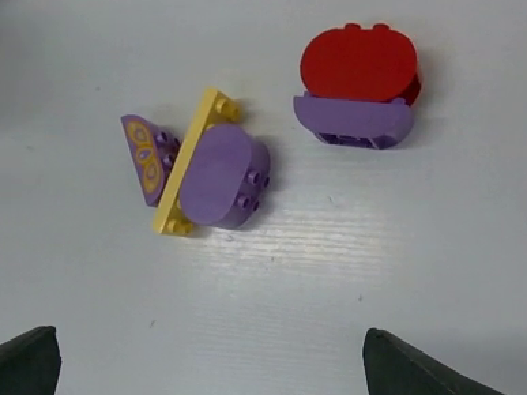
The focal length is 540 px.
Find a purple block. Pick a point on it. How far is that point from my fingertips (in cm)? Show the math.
Where the fingertips would meet: at (208, 341), depth ≈ 14.9 cm
Purple block: at (225, 181), depth ≈ 32.1 cm
Ahead = object depth - fingertip depth = 32.1 - 14.9 = 17.2 cm
Right of the fingertips ≈ 0.3 cm
Down from the fingertips ≈ -7.3 cm
Straight-line distance = sqrt(ahead^2 + right^2 + down^2) = sqrt(17.2^2 + 0.3^2 + (-7.3)^2) = 18.7 cm
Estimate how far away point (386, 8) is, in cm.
31.2
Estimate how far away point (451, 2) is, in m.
0.297
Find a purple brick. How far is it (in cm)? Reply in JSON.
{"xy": [153, 146], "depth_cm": 34.2}
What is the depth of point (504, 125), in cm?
28.6
